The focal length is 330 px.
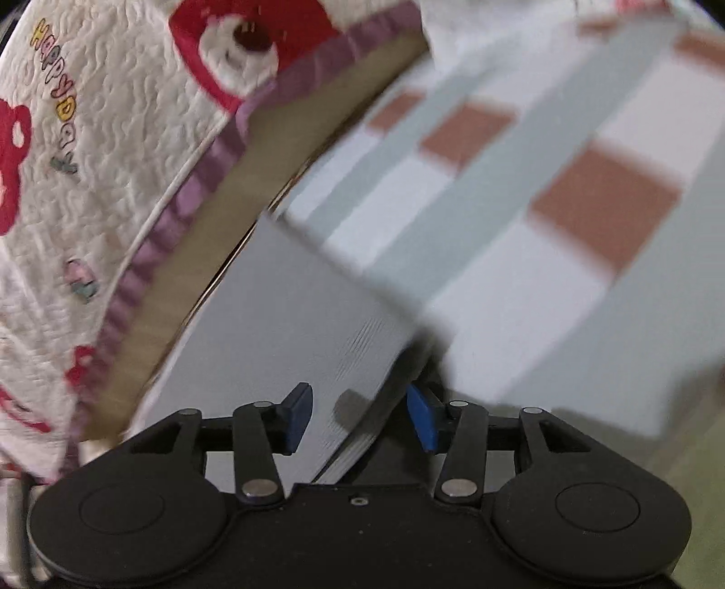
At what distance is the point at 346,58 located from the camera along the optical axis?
0.32 m

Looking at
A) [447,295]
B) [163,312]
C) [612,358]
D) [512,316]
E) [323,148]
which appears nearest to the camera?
[612,358]

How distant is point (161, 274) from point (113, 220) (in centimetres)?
11.5

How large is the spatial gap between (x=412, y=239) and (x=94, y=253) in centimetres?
45.6

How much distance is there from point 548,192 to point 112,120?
46.6cm

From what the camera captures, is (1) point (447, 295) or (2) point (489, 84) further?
(2) point (489, 84)

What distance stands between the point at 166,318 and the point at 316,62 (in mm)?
450

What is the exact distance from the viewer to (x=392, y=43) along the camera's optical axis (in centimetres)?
32.9

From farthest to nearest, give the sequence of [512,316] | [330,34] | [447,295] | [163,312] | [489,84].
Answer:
[163,312]
[330,34]
[489,84]
[447,295]
[512,316]

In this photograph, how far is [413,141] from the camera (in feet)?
0.90

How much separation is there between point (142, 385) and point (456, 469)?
69.9 cm

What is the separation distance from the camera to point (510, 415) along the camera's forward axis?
133mm

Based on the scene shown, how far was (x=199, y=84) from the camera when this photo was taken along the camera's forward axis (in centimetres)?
29.4

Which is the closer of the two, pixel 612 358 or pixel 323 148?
pixel 612 358

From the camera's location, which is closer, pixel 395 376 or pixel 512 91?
pixel 395 376

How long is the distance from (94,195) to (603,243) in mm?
533

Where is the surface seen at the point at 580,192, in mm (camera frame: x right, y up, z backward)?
(121, 66, -147)

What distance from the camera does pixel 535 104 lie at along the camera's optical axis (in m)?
0.19

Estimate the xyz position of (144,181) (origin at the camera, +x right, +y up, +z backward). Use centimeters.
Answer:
(-28.2, 17.3, -35.0)

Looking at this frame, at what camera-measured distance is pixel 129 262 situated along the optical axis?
0.41 m

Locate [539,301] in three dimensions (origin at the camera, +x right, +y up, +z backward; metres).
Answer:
(0.087, 0.005, -0.145)

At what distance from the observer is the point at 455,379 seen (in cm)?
16.1

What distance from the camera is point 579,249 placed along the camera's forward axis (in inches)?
5.45
